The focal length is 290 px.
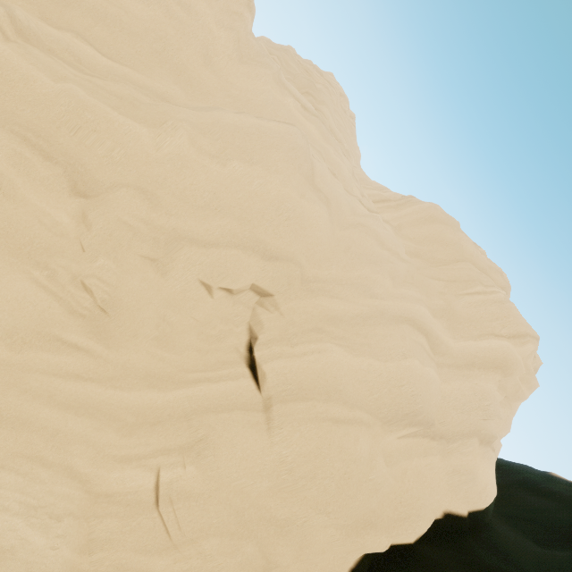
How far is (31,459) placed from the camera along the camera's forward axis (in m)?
5.80

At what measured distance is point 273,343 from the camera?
6.98 metres

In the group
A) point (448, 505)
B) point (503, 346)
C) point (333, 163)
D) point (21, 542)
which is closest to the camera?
point (21, 542)

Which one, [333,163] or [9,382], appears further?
[333,163]

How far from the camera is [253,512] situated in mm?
5770

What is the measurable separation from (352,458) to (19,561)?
20.9ft

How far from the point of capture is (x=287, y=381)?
21.1 feet

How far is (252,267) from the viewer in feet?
23.1

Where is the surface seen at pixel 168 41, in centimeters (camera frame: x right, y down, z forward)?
(-313, -651, 762)

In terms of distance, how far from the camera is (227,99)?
8234 mm

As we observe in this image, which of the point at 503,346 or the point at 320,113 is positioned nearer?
the point at 503,346

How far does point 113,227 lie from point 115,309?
72.0 inches

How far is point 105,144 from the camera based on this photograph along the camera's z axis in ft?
20.5

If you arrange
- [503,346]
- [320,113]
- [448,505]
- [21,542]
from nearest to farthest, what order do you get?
[21,542] < [448,505] < [503,346] < [320,113]

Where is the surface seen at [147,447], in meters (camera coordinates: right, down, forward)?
(-3.11, 3.64, 6.45)

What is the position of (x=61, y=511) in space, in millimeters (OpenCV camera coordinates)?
(-4553, 4571, 5793)

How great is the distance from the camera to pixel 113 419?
6574mm

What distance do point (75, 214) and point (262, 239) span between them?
4.13 meters

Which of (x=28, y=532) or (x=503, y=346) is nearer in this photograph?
(x=28, y=532)

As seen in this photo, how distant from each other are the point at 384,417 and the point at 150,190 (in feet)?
24.6

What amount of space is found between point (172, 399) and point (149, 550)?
2.78 metres

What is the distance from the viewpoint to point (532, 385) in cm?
887

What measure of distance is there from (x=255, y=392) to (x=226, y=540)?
2733 millimetres
